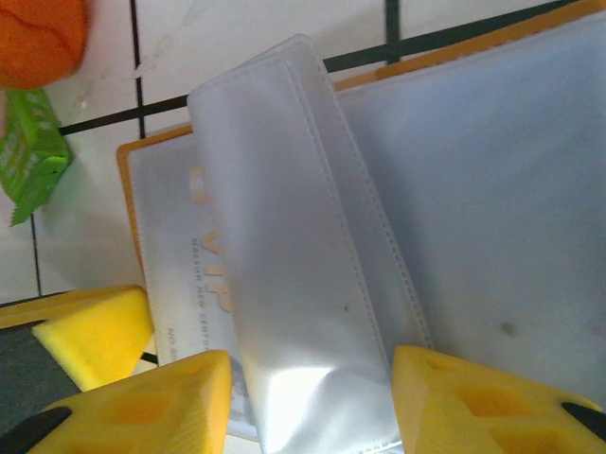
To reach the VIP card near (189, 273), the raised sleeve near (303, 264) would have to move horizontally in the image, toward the left.
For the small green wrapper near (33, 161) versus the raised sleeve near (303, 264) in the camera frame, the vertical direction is up.
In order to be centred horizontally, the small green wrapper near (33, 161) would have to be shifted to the right.
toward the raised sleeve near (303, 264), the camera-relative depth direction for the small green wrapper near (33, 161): closer
